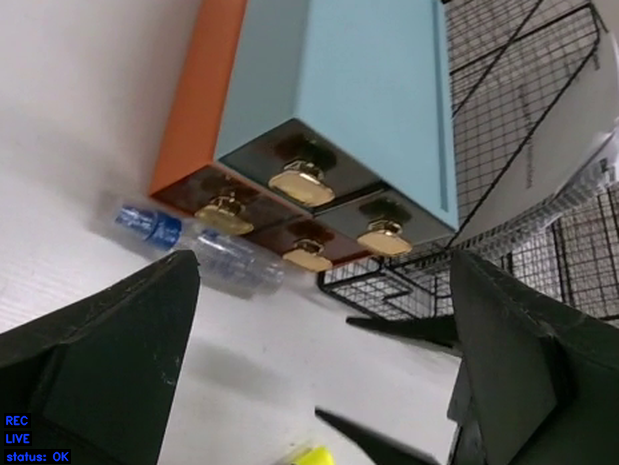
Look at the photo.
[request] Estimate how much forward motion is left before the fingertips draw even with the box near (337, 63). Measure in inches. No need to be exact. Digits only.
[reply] 7
